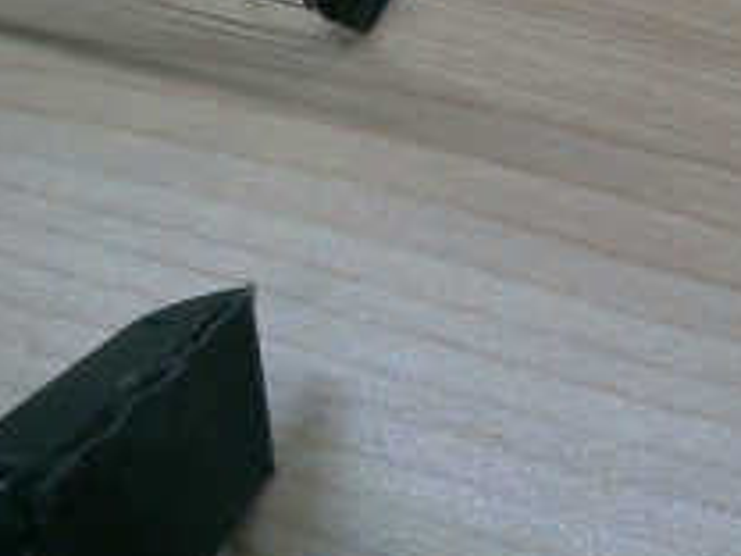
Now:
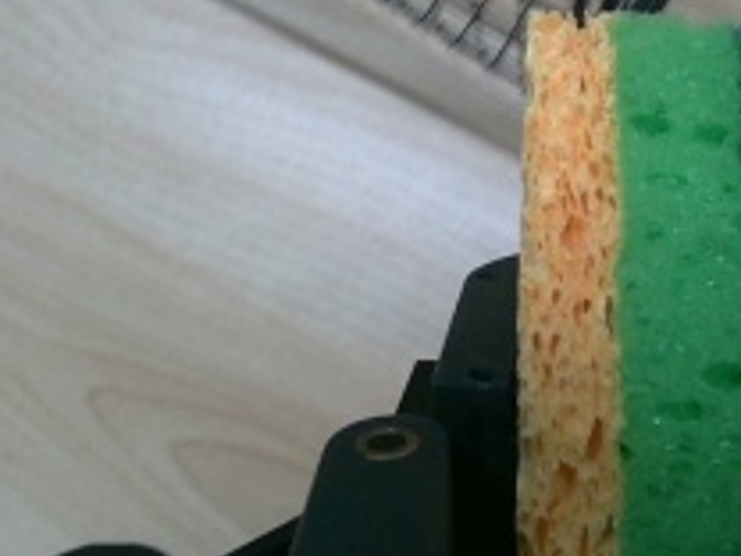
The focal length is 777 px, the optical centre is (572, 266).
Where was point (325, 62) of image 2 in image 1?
out of view
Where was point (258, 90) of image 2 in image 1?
out of view
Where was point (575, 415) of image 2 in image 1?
moved
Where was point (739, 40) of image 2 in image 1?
moved
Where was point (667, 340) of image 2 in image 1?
moved
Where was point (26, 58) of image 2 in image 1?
out of view
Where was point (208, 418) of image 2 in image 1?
out of view
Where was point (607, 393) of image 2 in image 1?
moved
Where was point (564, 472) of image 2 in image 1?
moved
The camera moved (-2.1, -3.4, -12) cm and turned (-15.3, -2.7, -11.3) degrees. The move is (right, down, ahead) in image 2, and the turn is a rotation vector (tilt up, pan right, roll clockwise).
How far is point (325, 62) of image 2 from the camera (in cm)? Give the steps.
In image 1: out of view, so can't triangulate
Depth ≈ 23.4 cm
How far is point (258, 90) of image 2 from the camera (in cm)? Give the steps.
In image 1: out of view, so can't triangulate
Depth ≈ 23.2 cm
